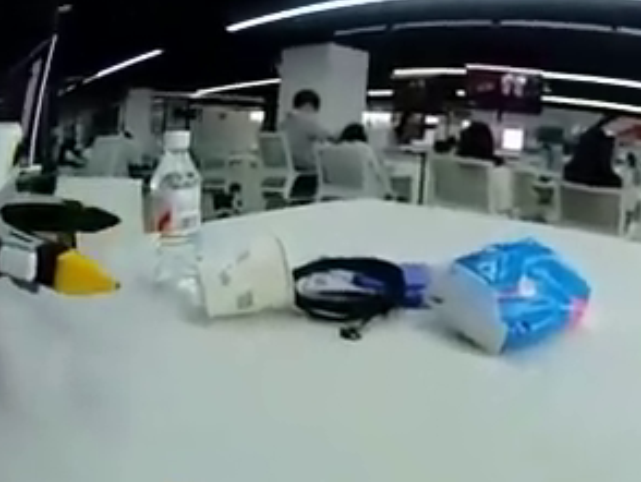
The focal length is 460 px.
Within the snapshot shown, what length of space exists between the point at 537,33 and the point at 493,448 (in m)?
5.776

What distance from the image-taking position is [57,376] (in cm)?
33.0

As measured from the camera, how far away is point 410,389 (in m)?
0.315

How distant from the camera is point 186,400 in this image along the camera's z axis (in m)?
0.303

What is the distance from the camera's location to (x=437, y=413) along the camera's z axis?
0.927 feet

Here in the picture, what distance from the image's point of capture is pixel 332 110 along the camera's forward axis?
5619 millimetres

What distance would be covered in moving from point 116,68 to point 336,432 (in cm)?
649.5

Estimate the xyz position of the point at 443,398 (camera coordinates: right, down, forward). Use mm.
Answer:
(84, 110, 300)

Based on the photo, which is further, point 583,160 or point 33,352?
point 583,160

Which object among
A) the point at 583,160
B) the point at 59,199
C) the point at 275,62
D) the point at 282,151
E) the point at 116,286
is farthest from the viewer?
the point at 275,62

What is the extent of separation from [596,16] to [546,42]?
78.4 centimetres

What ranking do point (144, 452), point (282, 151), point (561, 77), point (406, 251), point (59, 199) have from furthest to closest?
point (561, 77), point (282, 151), point (406, 251), point (59, 199), point (144, 452)

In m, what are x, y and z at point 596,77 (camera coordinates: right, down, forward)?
(3.109, -2.044, 4.485)

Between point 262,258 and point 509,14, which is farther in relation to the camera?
point 509,14

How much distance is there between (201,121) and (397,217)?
196.85 inches

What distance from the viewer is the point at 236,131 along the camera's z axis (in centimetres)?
550.5

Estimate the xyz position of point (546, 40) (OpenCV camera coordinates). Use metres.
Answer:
(2.566, -2.518, 4.713)

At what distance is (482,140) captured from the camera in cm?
325.3

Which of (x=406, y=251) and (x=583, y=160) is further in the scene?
(x=583, y=160)

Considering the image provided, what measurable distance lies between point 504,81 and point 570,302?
482.7 cm

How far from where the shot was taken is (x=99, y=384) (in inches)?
12.53

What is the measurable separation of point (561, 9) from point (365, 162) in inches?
114.46

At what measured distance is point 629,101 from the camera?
14.301 ft
